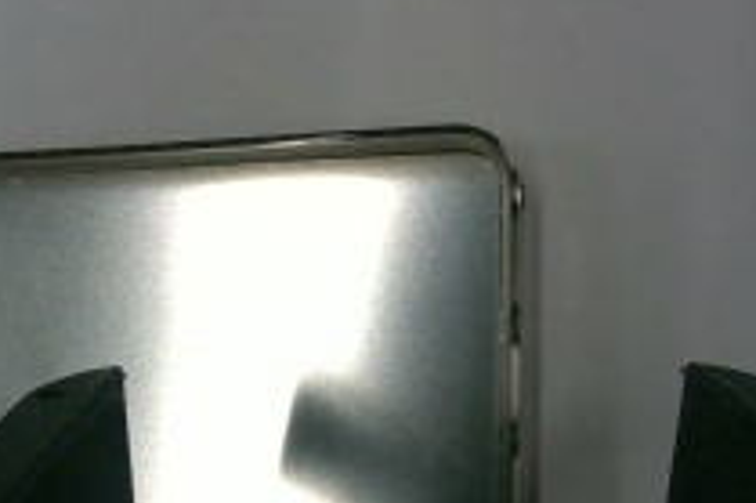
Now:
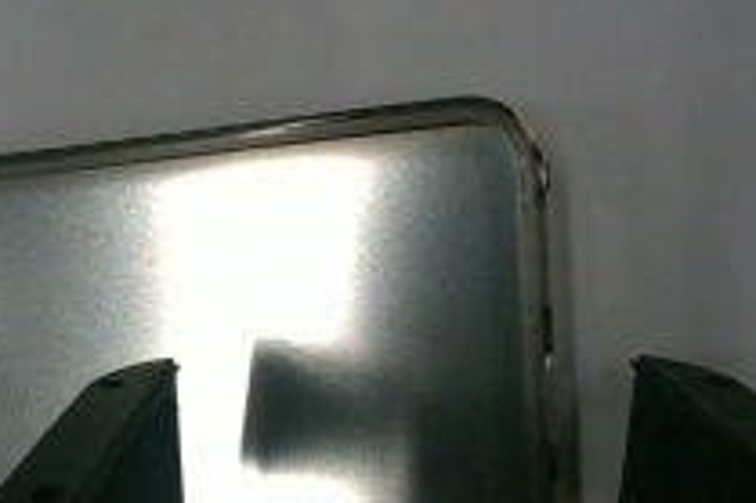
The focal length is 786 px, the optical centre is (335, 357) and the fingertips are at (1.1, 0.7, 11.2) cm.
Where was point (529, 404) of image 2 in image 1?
[496, 390]
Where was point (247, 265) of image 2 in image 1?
[263, 260]
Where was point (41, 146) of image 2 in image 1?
[94, 144]
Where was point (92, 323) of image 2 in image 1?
[122, 303]
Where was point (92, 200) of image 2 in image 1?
[133, 197]
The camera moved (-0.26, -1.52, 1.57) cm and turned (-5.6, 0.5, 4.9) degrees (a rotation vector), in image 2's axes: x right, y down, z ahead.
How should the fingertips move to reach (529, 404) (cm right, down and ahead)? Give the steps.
Match in image 1: (496, 390)
Lens distortion: small
Corrected for the turn = (496, 390) rotated by (5.6, -0.5, -4.9) degrees = (488, 300)
Shift in y = 300 - 404 = -104 px
Pixels from centre = 300 - 357 = -57 px
Depth = (focal length · move down - pixels from centre · move ahead) / shift = (786 · (-1.52) - (-57) · 1.57) / (-104) = (-1194.72 - (-89.49)) / (-104) = -1105.23 / (-104) = 10.6 cm
Right of the camera = (x - centre x) · depth / focal length = (529 - 335) · 10.6 / 786 = 2.6 cm
Down from the camera = (y - centre y) · depth / focal length = (404 - 357) · 10.6 / 786 = 0.6 cm
From the fingertips = (right, down, depth) - fingertips = (2.6, 0.6, 10.6) - (1.1, 0.7, 11.2) = (1.5, -0.1, -0.6) cm
Between the fingers? yes
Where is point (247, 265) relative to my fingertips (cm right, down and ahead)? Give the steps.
Match in image 1: (263, 260)
Lens distortion: small
Corrected for the turn = (263, 260) rotated by (5.6, -0.5, -4.9) degrees = (243, 188)
Shift in y = 188 - 265 = -77 px
Pixels from centre = 188 - 357 = -169 px
Depth = (focal length · move down - pixels from centre · move ahead) / shift = (786 · (-1.52) - (-169) · 1.57) / (-77) = (-1194.72 - (-265.33)) / (-77) = -929.39 / (-77) = 12.1 cm
Right of the camera = (x - centre x) · depth / focal length = (247 - 335) · 12.1 / 786 = -1.4 cm
Down from the camera = (y - centre y) · depth / focal length = (265 - 357) · 12.1 / 786 = -1.4 cm
From the fingertips = (right, down, depth) - fingertips = (-1.4, -1.4, 12.1) - (1.1, 0.7, 11.2) = (-2.5, -2.1, 0.9) cm
Between the fingers? maybe
